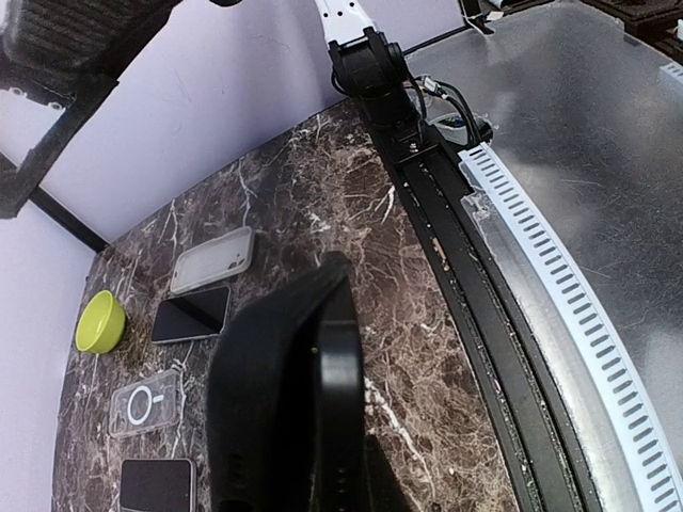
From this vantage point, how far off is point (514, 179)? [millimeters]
363 mm.

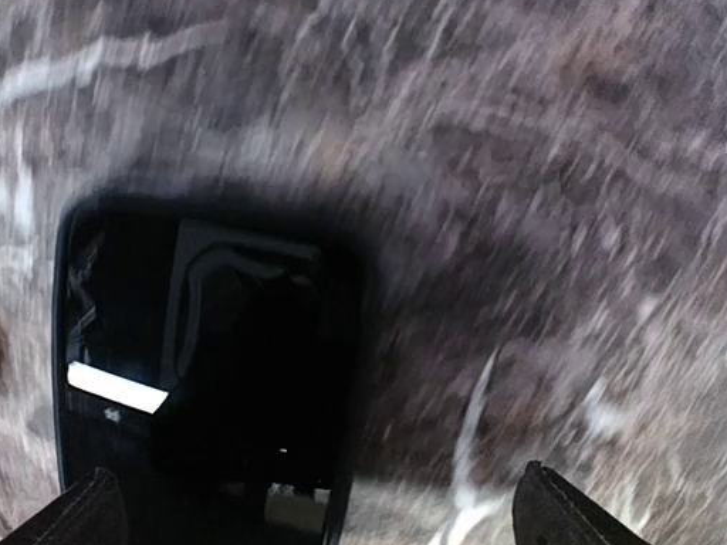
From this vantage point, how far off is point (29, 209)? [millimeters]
105 mm.

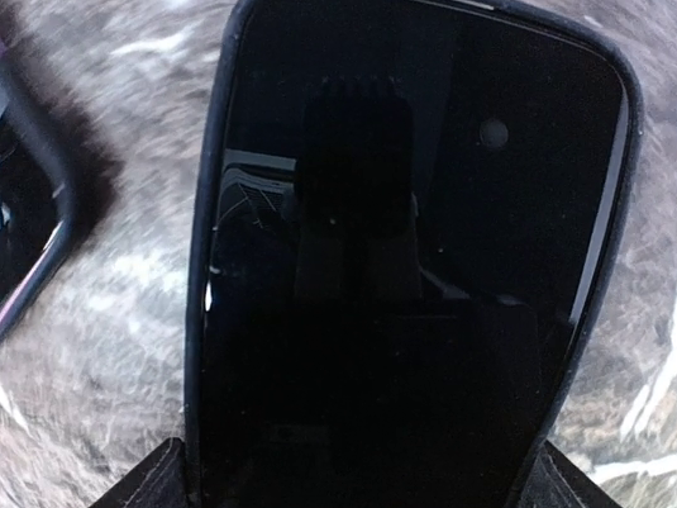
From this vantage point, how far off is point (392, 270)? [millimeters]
81 mm.

